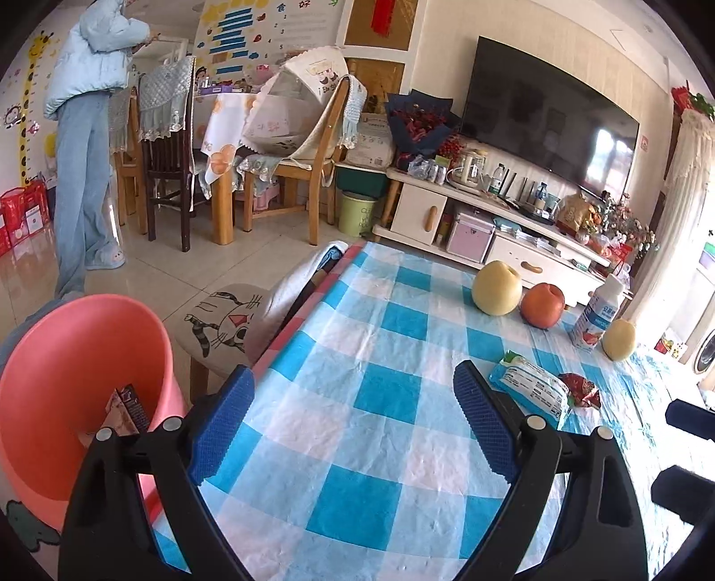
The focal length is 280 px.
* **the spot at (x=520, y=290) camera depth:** 0.35 m
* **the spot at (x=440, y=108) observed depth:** 1.25 m
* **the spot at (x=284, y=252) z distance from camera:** 1.34 m
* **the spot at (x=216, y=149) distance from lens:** 0.99 m
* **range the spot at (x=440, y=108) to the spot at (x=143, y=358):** 1.67 m
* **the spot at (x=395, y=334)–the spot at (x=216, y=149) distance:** 1.16 m
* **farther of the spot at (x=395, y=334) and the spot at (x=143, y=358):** the spot at (x=395, y=334)
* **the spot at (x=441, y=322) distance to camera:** 0.34 m
